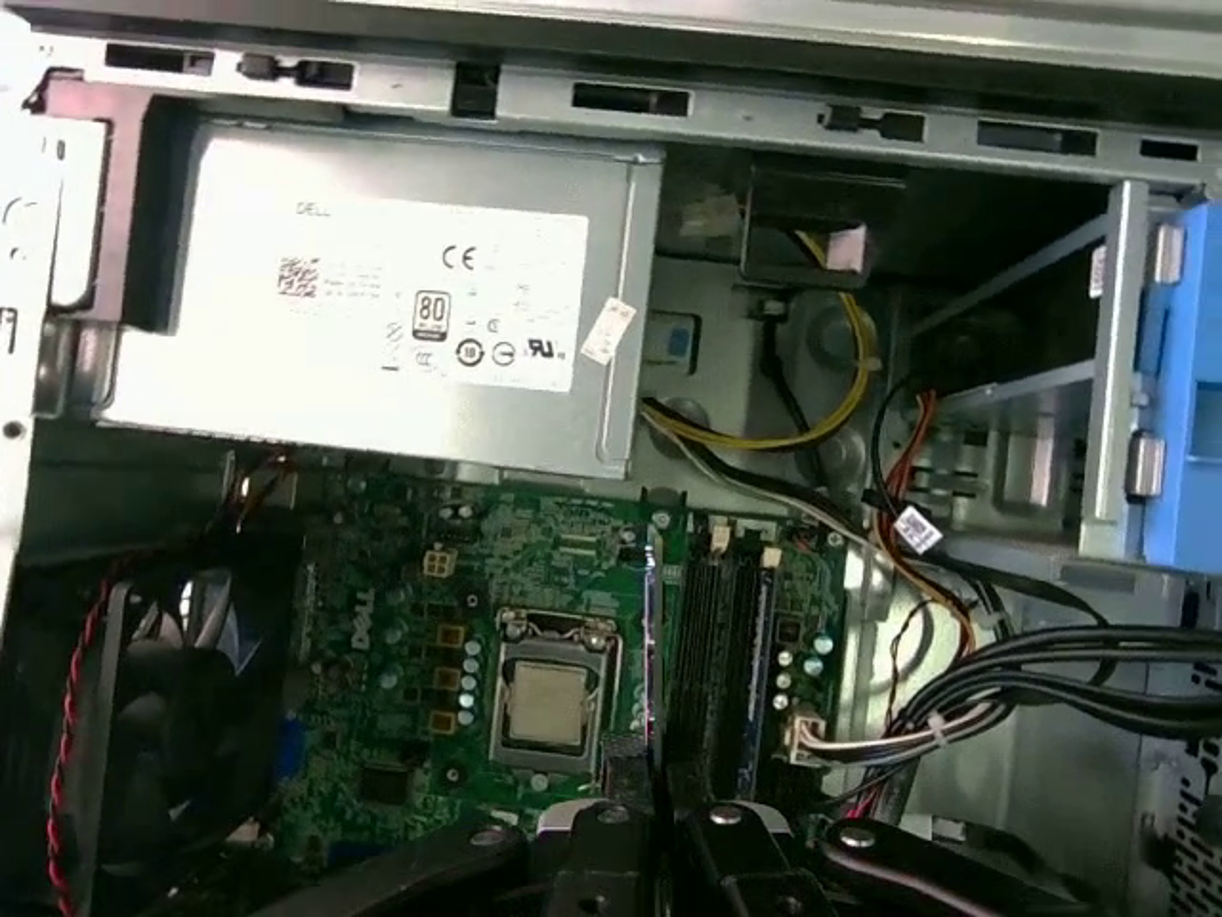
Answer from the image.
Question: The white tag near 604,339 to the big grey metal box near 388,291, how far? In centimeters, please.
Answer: approx. 5.4 cm

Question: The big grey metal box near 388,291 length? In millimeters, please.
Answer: approx. 116 mm

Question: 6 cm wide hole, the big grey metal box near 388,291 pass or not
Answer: nope

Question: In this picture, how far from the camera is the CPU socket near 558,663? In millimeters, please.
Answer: approx. 316 mm

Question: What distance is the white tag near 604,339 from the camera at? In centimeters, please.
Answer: approx. 18.0 cm

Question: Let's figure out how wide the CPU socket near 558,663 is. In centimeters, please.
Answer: approx. 4.9 cm

